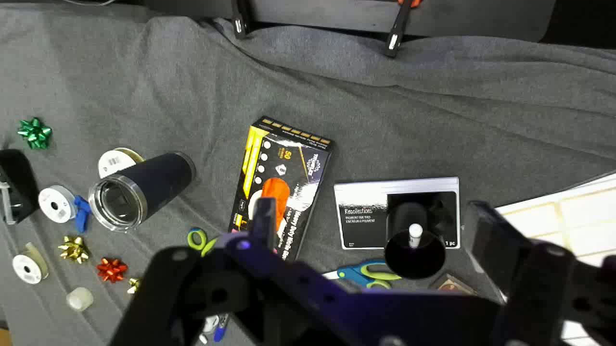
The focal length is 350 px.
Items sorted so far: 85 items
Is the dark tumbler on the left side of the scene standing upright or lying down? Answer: Lying on its side
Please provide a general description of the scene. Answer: A grey fabric covers the work surface, on which assorted craft and household items are spread out. These include shiny gift bows, ribbon spools, a dark tumbler, scissors, and packaged goods. Dark gripper parts are visible in the foreground.
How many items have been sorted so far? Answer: A total of 85 items have been sorted so far.
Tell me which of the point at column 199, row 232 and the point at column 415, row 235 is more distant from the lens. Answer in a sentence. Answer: Comparing how far the point at column 199, row 232 and the point at column 415, row 235 are from the camera, the farther is the point at column 199, row 232.
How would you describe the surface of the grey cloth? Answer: The cloth is plain grey with visible wrinkles and folds.
